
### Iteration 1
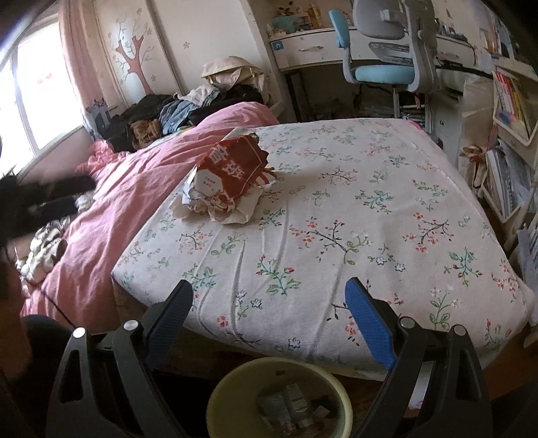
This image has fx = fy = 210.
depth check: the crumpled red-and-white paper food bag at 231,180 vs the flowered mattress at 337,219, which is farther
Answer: the crumpled red-and-white paper food bag
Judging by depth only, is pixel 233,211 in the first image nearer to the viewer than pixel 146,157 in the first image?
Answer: yes

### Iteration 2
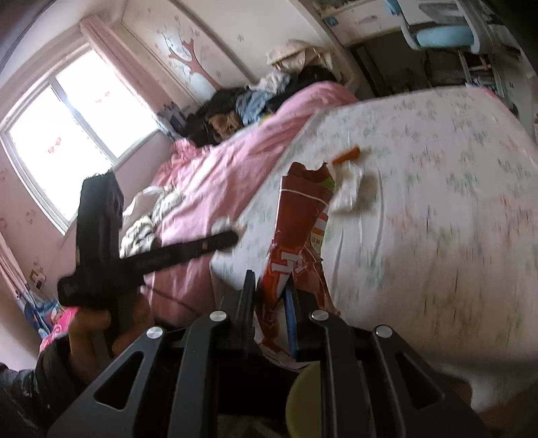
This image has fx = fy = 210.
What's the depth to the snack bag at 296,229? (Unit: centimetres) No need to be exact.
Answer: about 11 centimetres
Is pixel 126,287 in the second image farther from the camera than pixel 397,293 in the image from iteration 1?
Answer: no

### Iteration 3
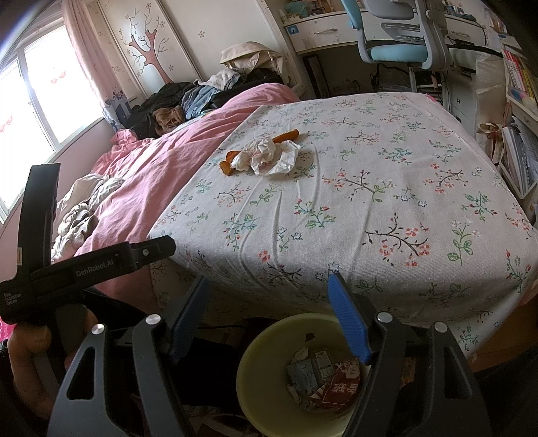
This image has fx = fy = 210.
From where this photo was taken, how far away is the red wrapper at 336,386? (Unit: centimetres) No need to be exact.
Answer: about 32 centimetres
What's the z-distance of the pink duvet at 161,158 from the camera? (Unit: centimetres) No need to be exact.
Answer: about 44 centimetres
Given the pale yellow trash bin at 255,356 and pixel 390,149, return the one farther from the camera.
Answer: the pale yellow trash bin at 255,356

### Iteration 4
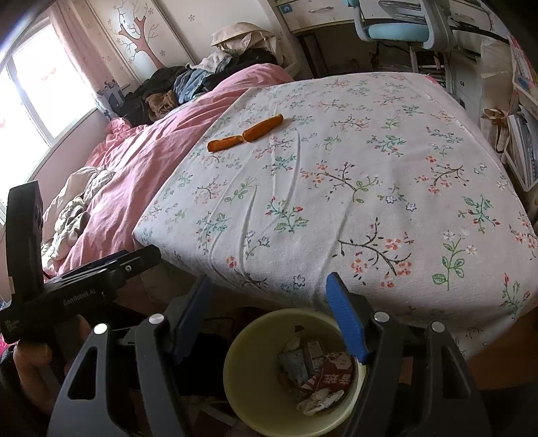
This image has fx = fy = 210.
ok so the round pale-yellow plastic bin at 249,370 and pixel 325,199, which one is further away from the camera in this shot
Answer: the round pale-yellow plastic bin at 249,370
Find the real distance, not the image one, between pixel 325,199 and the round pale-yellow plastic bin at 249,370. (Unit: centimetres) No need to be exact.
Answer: about 33 centimetres
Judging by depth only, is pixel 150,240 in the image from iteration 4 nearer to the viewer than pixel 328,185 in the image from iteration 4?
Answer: no
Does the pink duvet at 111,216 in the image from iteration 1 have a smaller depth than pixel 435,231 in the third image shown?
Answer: no

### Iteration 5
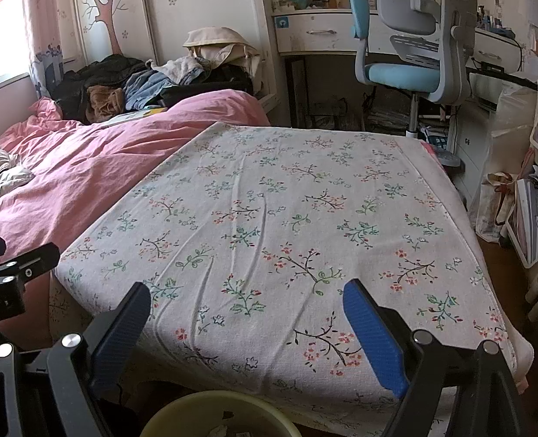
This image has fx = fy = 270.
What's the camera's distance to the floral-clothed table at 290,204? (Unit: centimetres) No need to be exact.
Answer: about 34 centimetres
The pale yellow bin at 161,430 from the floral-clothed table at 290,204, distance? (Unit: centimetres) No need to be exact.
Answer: about 36 centimetres
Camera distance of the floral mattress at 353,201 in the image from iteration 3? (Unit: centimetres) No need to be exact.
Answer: about 19 centimetres
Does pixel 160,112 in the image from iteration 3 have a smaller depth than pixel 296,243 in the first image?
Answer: no
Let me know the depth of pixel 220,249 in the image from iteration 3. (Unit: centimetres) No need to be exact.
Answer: about 21 centimetres
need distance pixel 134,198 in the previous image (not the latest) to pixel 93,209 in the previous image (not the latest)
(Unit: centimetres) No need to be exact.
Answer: about 23 centimetres
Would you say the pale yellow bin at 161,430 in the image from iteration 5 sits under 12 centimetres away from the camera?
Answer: no
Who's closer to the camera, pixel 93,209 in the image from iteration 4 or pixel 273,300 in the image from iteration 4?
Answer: pixel 273,300 in the image from iteration 4
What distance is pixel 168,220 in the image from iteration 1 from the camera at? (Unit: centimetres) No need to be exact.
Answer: about 31 centimetres
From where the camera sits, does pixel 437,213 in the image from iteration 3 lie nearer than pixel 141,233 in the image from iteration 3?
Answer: yes
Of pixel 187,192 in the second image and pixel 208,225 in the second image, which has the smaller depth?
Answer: pixel 208,225 in the second image
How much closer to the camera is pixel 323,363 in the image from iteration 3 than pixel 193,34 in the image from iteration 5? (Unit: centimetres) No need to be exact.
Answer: 56 centimetres
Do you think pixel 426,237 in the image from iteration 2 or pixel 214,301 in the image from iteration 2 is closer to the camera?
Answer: pixel 426,237 in the image from iteration 2
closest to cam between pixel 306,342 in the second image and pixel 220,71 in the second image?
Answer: pixel 306,342 in the second image
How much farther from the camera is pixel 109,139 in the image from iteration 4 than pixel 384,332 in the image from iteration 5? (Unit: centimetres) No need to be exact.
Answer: 89 centimetres
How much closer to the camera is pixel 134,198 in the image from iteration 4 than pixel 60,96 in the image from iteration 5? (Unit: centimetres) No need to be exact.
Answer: 64 centimetres
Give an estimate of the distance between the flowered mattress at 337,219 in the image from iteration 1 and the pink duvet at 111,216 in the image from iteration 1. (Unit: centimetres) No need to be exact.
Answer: about 41 centimetres
